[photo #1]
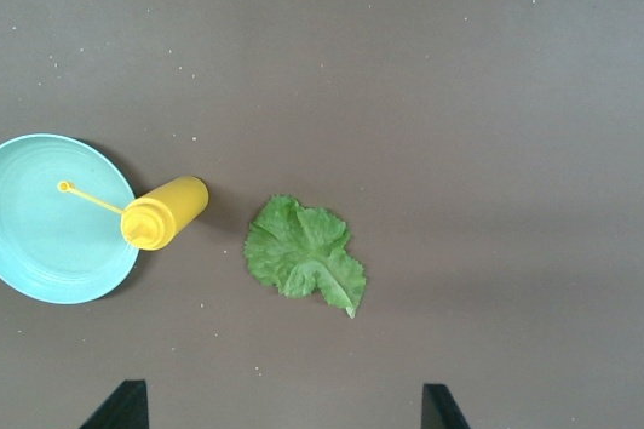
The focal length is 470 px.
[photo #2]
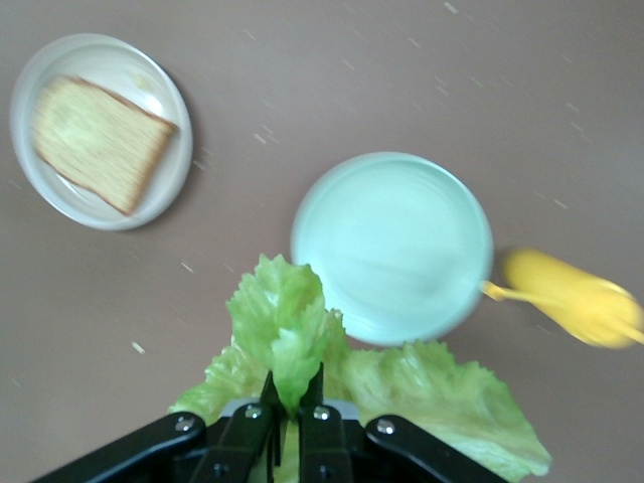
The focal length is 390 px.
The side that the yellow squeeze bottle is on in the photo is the right.
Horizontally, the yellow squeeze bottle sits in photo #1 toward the left.
